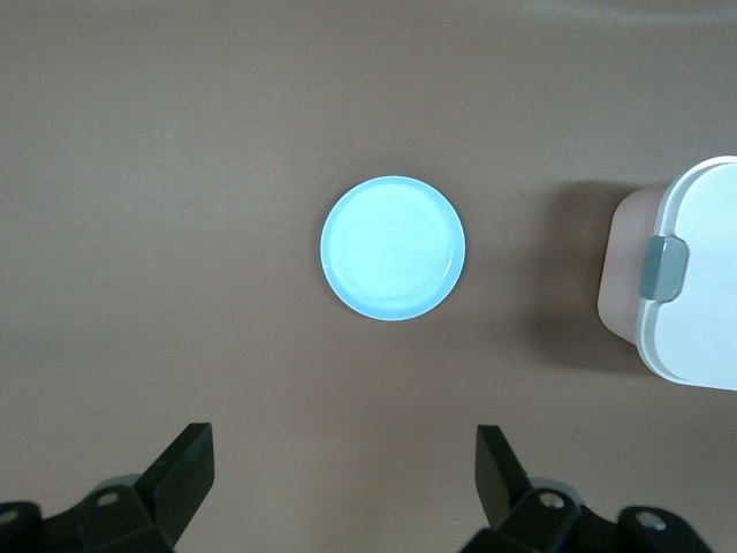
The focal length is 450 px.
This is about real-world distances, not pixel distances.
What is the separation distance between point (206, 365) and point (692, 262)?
589mm

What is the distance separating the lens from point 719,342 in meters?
0.457

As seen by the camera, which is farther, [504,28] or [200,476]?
[504,28]

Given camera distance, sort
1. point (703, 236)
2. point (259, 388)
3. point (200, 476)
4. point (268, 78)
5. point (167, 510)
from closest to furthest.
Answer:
point (167, 510) < point (200, 476) < point (703, 236) < point (268, 78) < point (259, 388)

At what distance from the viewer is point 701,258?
448mm

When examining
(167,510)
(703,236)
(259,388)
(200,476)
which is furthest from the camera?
(259,388)

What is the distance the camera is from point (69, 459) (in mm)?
619

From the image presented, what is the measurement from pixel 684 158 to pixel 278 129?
1.757 feet

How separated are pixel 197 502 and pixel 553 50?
629 millimetres

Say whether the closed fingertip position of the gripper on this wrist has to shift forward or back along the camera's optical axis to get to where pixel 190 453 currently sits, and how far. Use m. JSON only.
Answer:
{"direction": "back", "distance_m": 0.032}

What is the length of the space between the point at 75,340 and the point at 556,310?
0.655 meters

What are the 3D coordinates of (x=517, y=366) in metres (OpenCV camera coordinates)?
(0.203, 0.119, 0.621)

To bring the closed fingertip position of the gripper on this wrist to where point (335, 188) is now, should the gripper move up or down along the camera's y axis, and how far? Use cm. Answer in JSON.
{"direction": "up", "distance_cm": 18.3}

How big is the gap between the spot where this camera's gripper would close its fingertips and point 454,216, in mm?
451

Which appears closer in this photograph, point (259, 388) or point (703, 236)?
point (703, 236)

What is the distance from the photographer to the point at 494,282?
604 millimetres

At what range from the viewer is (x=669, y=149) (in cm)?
58.5

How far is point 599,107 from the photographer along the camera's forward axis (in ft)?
1.888

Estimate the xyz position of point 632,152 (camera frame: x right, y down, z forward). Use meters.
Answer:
(0.344, -0.170, 0.584)

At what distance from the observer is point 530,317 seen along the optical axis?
24.07 inches

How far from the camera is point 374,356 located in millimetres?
612

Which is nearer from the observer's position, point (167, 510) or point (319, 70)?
point (167, 510)

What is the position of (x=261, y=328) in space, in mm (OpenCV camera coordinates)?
(-149, 64, 602)

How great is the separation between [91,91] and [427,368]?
0.561 metres

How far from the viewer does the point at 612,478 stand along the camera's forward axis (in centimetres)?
64.9

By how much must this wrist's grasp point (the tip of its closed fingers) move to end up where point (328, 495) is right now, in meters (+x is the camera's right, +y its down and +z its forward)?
(-0.052, 0.246, 0.475)

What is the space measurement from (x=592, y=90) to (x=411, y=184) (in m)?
0.265
